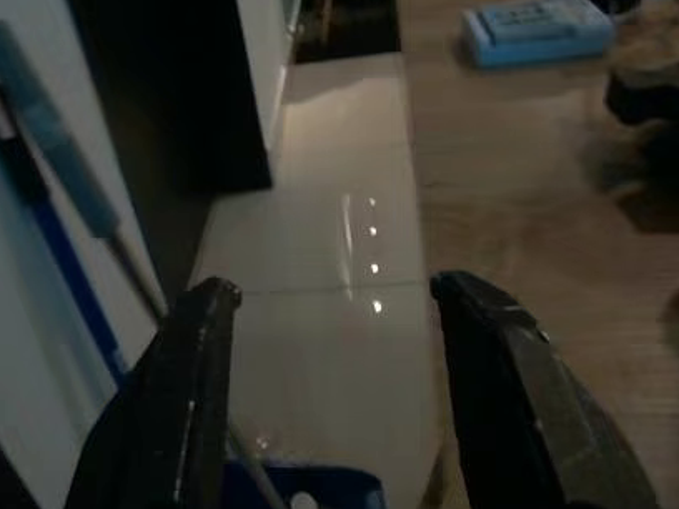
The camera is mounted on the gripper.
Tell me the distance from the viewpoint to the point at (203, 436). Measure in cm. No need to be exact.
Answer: 8 cm
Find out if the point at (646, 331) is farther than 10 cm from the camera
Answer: yes
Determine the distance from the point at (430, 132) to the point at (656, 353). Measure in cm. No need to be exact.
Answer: 19 cm
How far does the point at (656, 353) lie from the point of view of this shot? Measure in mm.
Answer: 239 mm
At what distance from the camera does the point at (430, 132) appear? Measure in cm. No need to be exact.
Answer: 39 cm
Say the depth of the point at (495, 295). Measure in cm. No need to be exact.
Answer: 10 cm
